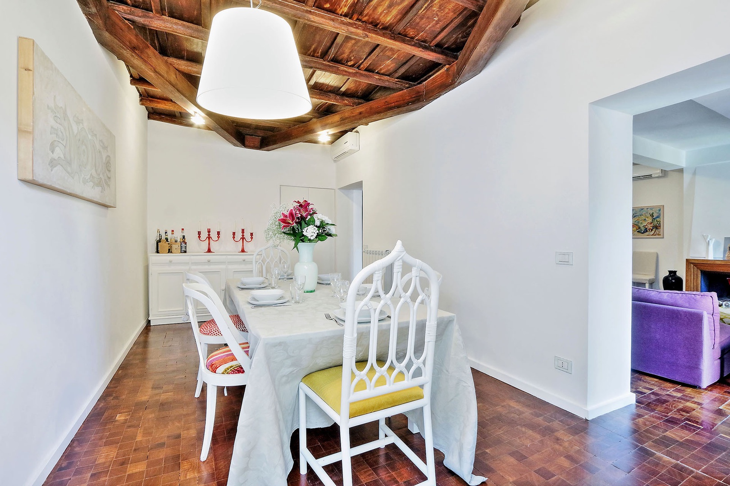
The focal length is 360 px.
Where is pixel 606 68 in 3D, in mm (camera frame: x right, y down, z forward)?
(1456, -1056, 2160)

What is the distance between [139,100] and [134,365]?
123 inches

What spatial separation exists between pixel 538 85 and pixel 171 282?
4.55m

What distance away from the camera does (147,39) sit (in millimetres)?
3094

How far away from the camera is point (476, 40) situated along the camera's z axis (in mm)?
2641

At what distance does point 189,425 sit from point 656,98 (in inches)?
135

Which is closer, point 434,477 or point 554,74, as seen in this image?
point 434,477

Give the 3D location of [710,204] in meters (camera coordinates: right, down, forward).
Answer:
(4.74, -0.53, 4.91)

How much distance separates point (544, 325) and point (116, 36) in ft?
12.2

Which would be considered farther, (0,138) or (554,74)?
(554,74)

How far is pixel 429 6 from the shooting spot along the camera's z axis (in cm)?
252

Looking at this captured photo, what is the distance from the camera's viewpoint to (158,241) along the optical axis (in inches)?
193

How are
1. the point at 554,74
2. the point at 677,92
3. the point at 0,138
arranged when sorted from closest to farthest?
the point at 0,138, the point at 677,92, the point at 554,74

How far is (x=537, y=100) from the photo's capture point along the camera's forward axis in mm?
2576

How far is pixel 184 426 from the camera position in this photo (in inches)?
83.5

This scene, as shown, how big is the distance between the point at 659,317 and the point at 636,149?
2.48m

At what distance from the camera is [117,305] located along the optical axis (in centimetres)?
311

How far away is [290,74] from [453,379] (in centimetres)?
175

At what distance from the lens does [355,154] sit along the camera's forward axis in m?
5.48

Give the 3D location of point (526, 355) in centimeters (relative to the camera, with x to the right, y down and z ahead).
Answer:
(122, 85, 270)

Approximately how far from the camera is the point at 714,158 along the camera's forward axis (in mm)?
4793

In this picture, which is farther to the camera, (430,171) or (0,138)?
(430,171)

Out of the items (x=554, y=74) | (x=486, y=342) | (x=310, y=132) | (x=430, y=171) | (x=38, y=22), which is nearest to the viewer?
(x=38, y=22)
